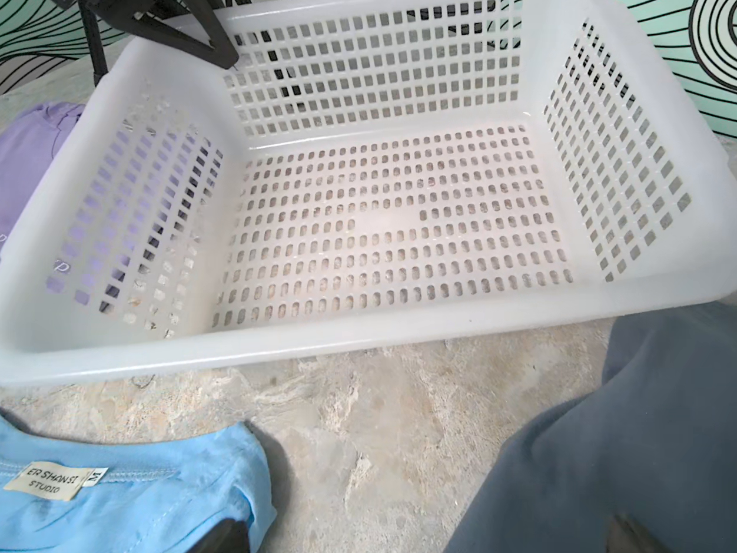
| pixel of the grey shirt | (701, 478) |
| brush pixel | not in the image |
